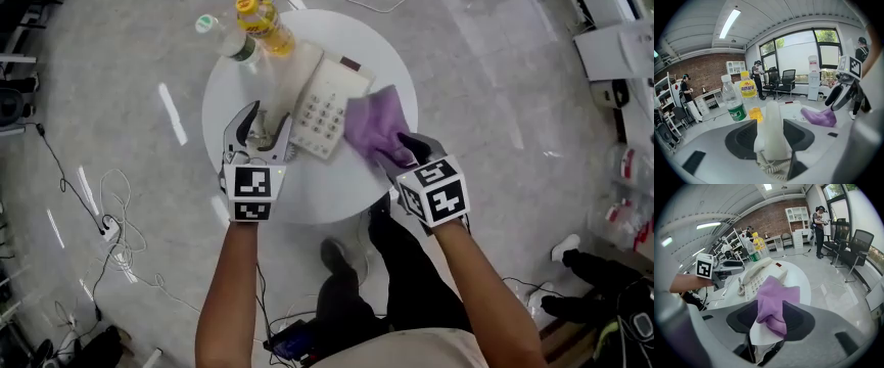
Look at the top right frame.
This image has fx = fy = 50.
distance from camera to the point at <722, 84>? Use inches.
~87.5 inches
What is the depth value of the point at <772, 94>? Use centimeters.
~246.0 centimeters
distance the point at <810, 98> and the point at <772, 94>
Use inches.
~61.3 inches
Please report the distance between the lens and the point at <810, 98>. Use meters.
~1.477 meters
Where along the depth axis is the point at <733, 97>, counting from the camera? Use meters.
~0.166 meters
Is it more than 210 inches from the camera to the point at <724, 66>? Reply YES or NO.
NO
